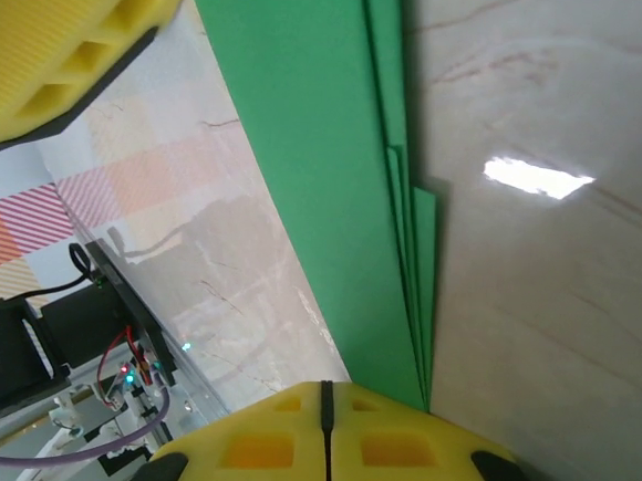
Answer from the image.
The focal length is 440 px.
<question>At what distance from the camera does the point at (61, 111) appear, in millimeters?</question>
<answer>It's roughly 87 mm from the lens.</answer>
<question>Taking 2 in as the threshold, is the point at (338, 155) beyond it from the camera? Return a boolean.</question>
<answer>True</answer>
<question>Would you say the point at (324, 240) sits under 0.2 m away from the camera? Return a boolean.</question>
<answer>True</answer>
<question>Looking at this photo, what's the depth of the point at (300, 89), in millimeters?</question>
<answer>Around 61 mm.</answer>
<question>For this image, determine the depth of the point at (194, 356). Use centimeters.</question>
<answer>Estimated at 25.4 cm.</answer>
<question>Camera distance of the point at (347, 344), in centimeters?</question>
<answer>About 8.4 cm.</answer>
